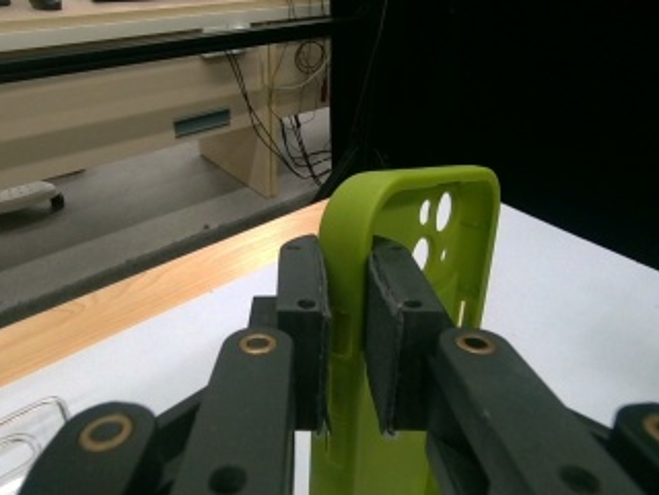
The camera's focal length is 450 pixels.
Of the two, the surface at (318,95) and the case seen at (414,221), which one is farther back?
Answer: The surface at (318,95).
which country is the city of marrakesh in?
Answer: marrakesh is in morocco.
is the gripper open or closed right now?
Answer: closed on something
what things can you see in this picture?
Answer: a green phone case, dark gripper fingers, a white tabletop with a wooden edge, some bent metal wire, a desk with cables hanging down, and a grey floor.
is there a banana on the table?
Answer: no, there isn't
